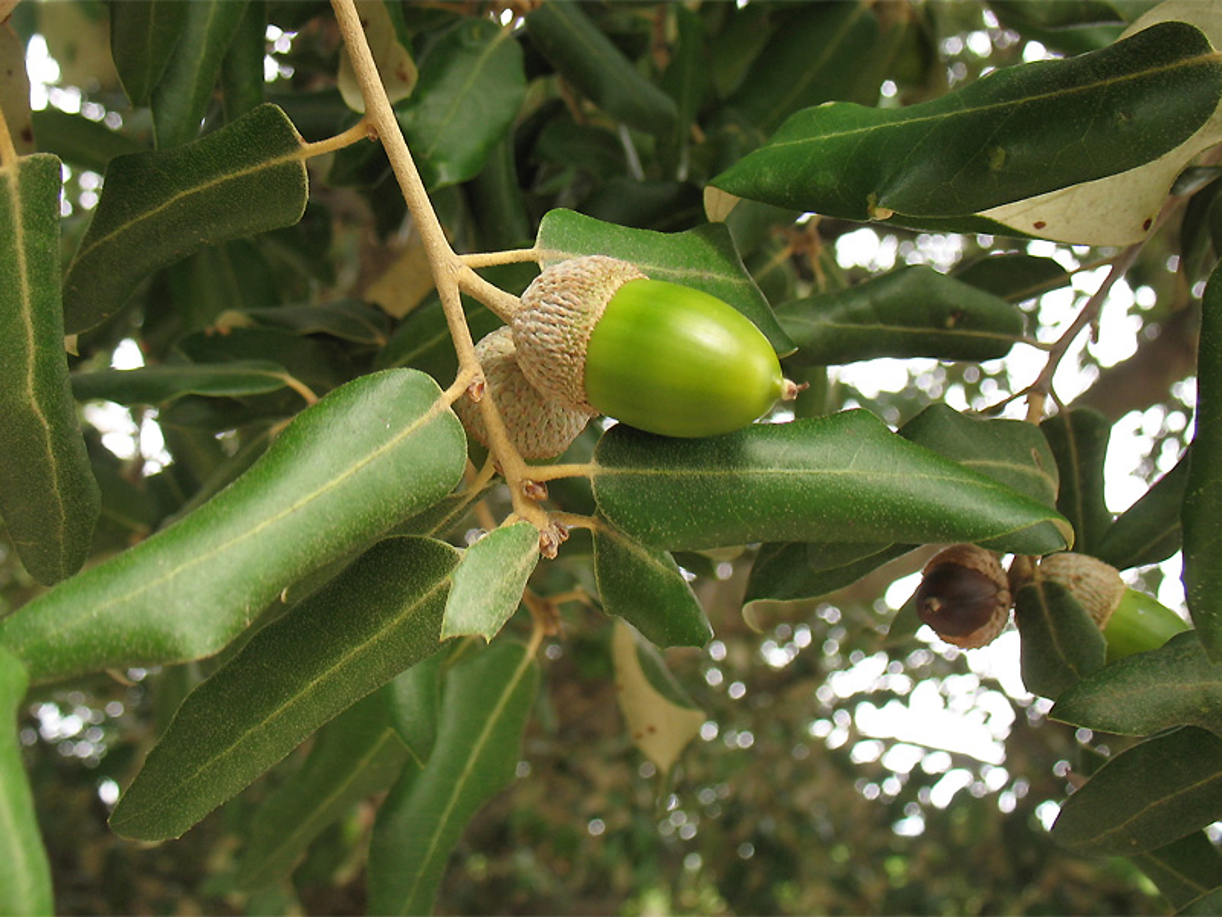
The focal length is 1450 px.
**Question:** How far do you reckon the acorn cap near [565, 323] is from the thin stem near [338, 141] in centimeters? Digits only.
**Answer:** 3.3

